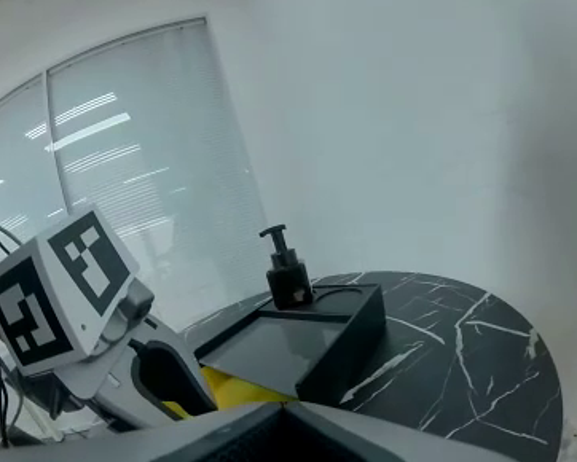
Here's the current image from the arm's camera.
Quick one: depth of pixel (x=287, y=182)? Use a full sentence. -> Pixel (x=287, y=182) is at a depth of 141.7 cm.
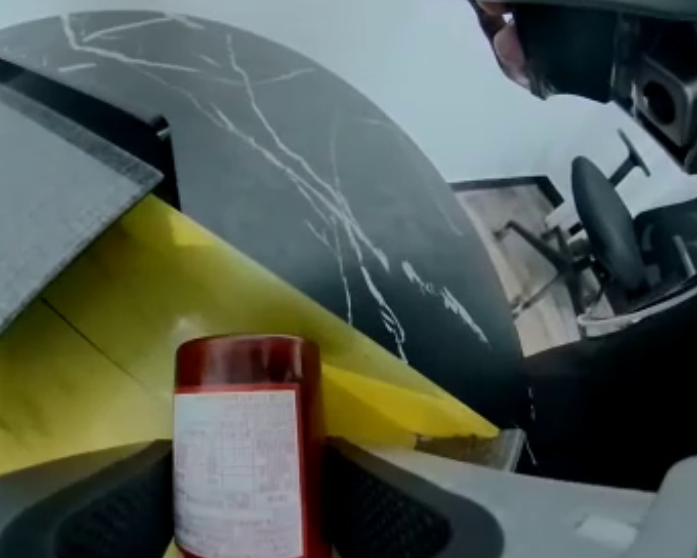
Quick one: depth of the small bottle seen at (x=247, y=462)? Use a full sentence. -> The small bottle seen at (x=247, y=462) is at a depth of 6.6 cm.
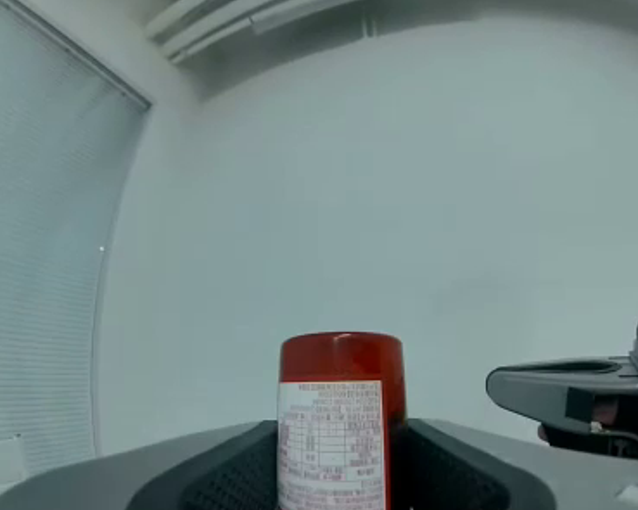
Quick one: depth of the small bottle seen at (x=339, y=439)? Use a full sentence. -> The small bottle seen at (x=339, y=439) is at a depth of 6.2 cm.
